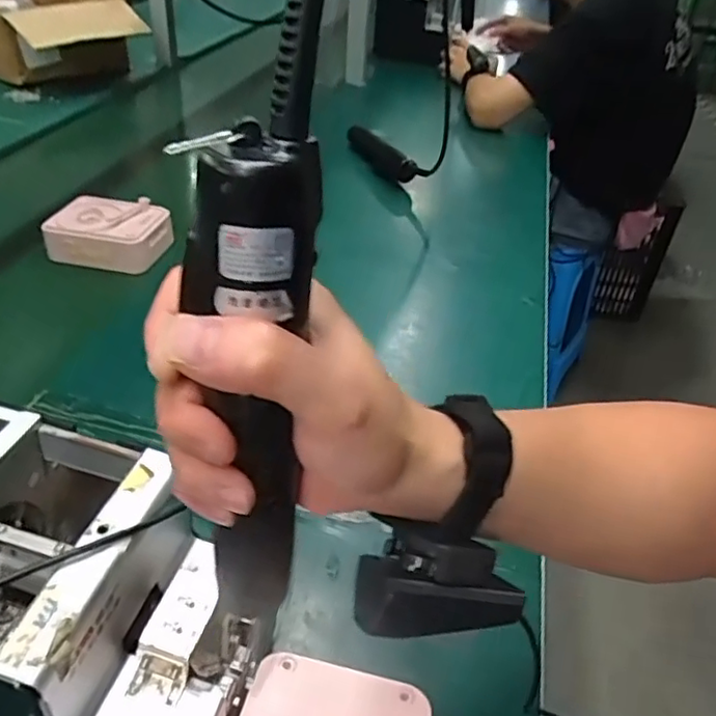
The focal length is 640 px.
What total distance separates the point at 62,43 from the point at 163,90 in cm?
21.5

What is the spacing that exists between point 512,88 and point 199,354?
1168 millimetres

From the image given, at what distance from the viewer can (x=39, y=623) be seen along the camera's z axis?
0.259 m

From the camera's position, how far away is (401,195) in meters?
0.989

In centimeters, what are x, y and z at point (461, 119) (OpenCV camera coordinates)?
(19.4, -44.8, 121.1)

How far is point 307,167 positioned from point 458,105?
116.1 centimetres

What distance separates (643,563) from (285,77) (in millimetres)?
298

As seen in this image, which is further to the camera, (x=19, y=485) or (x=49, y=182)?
(x=49, y=182)

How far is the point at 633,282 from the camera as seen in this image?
6.653ft

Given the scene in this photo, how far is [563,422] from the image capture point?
32.6cm

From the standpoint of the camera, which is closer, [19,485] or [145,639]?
[145,639]

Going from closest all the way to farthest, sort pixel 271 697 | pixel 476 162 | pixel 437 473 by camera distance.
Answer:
1. pixel 437 473
2. pixel 271 697
3. pixel 476 162

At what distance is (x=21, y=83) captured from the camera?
3.992ft

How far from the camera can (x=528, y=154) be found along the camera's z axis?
1.167 m

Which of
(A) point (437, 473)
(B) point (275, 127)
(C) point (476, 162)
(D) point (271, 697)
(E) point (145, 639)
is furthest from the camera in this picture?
(C) point (476, 162)

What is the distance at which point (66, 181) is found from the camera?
3.972 feet

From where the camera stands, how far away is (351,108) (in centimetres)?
166.9

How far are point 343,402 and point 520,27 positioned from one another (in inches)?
63.25

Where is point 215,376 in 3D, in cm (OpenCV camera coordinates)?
(-4.2, 0.5, 18.8)

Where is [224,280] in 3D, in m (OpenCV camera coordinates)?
(-0.040, -0.023, 0.193)

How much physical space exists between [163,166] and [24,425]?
112.1cm

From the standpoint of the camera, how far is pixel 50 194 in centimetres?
119.4

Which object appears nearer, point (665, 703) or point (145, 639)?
point (145, 639)
